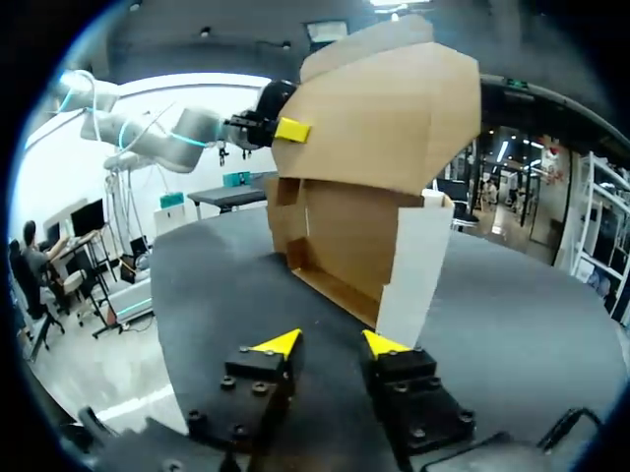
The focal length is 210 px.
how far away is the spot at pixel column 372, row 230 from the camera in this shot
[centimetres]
21.2 cm
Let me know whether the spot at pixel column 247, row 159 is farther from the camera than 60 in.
yes
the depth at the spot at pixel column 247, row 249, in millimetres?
392 mm
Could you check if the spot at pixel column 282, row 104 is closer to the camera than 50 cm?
yes
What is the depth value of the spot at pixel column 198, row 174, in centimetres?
231.2 cm
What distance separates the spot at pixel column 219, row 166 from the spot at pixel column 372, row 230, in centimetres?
310.1 cm
